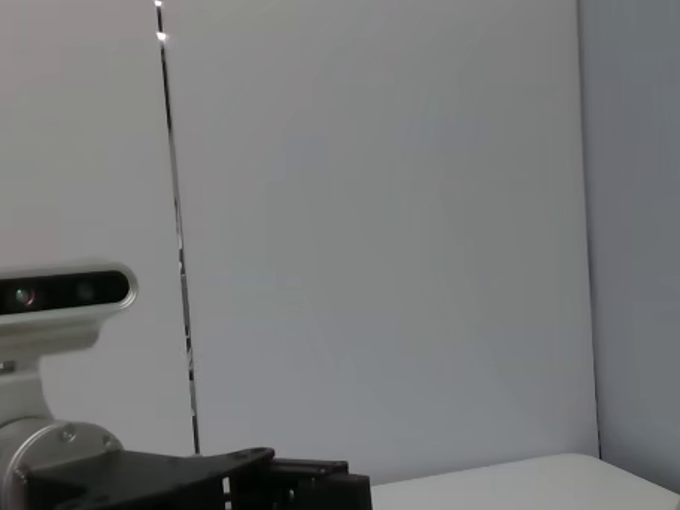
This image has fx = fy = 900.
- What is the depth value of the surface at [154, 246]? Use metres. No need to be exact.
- Around 0.81 metres
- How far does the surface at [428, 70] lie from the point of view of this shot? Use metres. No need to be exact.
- Around 0.86 metres
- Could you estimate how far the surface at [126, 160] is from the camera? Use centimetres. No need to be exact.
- Around 80 centimetres
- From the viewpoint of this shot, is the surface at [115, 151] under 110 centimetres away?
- Yes
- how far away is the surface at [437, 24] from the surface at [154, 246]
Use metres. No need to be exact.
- Around 0.34 metres
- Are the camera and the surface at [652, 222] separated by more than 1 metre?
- No
